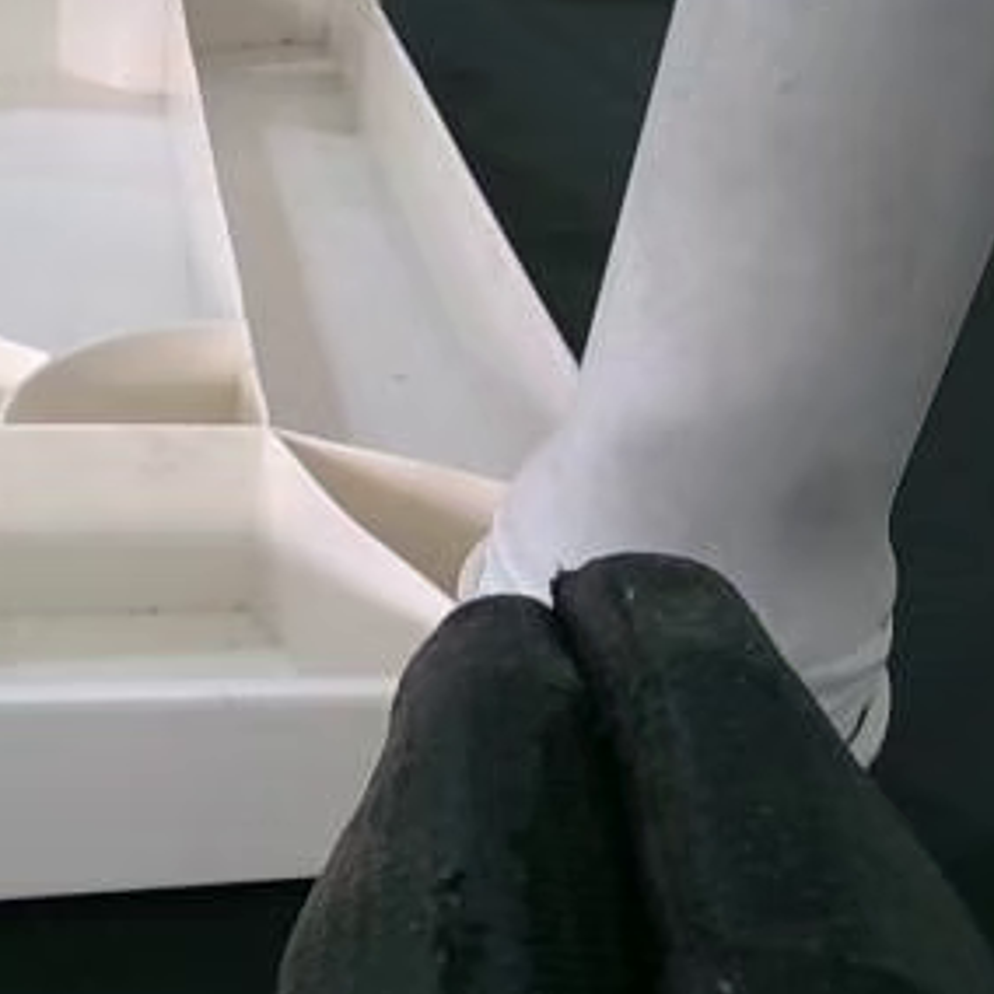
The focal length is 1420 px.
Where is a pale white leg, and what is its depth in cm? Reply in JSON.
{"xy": [873, 12], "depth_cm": 11.9}
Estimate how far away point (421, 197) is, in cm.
30.7
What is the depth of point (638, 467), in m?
0.151
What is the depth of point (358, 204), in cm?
32.1
